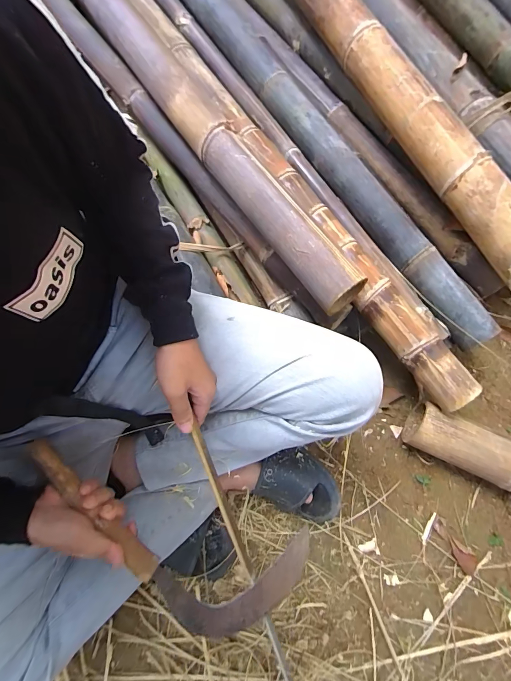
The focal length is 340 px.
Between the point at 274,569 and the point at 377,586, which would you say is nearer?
the point at 274,569

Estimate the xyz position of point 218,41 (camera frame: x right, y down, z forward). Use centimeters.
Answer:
(-8.2, -67.1, 80.6)

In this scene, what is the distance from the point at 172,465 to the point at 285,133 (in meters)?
0.703

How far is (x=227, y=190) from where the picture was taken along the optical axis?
0.654 m

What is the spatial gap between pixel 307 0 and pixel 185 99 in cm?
41.0

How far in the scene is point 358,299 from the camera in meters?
0.610

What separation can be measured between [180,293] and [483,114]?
0.691 m

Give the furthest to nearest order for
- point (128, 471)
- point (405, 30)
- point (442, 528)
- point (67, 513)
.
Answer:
1. point (405, 30)
2. point (442, 528)
3. point (128, 471)
4. point (67, 513)

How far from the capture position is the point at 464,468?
58.2 centimetres

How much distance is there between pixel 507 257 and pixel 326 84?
0.595m

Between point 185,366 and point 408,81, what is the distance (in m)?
0.697

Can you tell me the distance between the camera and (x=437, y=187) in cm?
64.9

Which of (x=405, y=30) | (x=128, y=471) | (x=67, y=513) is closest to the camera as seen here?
(x=67, y=513)

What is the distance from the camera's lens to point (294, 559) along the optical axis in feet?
1.329

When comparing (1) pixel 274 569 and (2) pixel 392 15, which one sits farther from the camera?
(2) pixel 392 15

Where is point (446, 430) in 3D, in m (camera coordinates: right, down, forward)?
(0.332, 0.160, 0.567)

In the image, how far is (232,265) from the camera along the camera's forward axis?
72.9 centimetres

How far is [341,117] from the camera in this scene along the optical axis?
0.802 metres

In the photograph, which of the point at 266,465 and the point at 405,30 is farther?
the point at 405,30

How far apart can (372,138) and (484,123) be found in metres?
0.215

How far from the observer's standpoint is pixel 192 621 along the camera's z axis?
0.397 m

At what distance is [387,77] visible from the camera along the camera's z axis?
678mm

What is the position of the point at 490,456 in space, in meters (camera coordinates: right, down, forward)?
(0.400, 0.201, 0.551)
